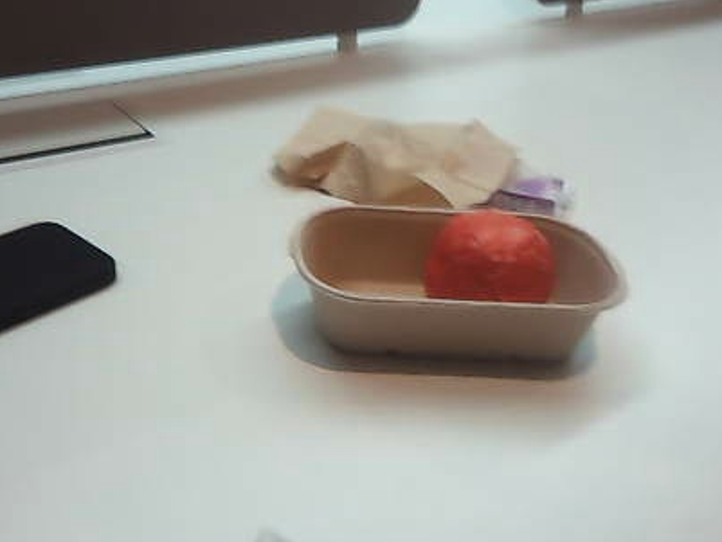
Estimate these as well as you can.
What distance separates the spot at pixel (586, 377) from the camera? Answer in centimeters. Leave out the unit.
46.8
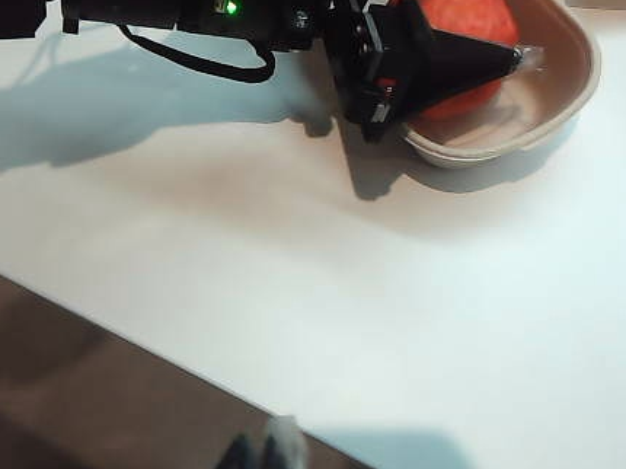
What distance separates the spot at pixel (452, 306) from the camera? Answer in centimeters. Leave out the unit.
33.1
